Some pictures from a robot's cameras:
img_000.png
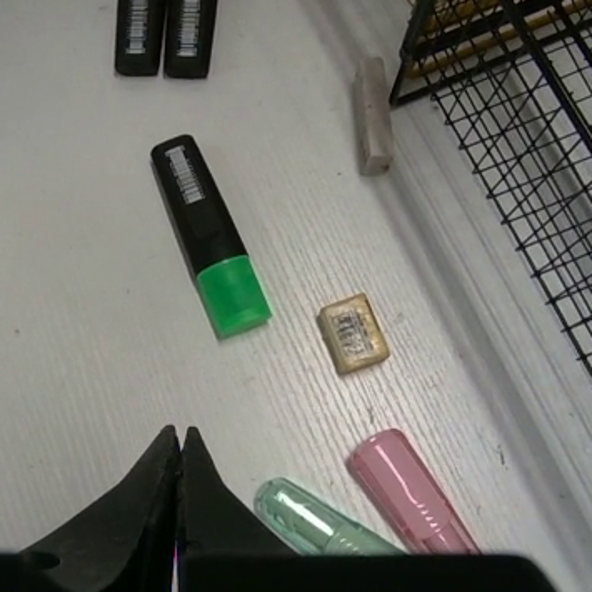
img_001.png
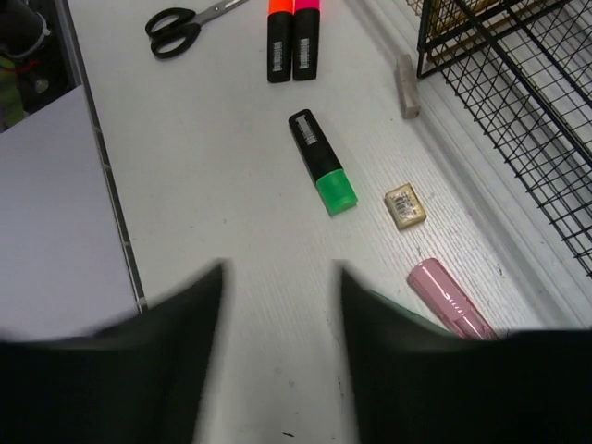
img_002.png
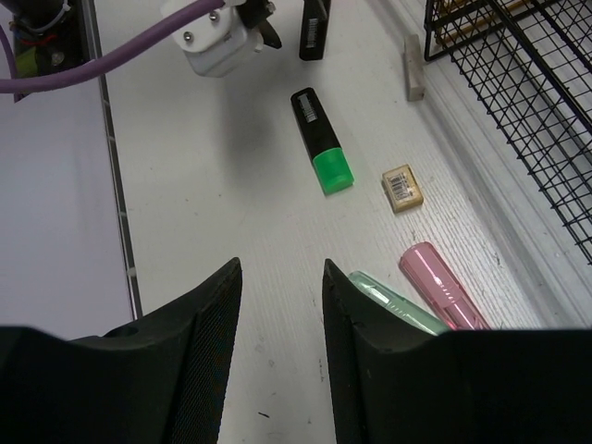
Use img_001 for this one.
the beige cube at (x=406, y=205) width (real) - 2.5 centimetres.
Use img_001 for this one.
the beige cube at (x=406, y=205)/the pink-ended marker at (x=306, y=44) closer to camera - The beige cube.
